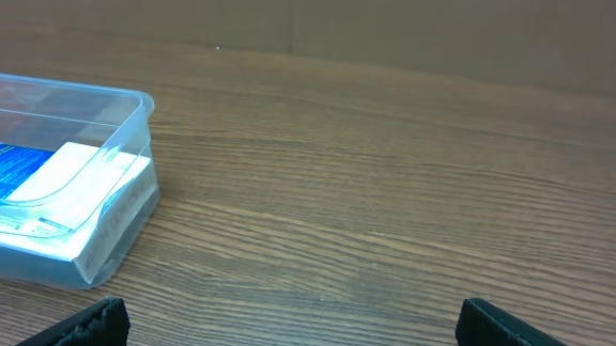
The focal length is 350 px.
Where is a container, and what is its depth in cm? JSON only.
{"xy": [16, 174], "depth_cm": 28.5}
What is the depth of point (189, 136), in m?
0.402
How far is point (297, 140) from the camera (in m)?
0.406
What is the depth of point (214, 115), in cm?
43.6
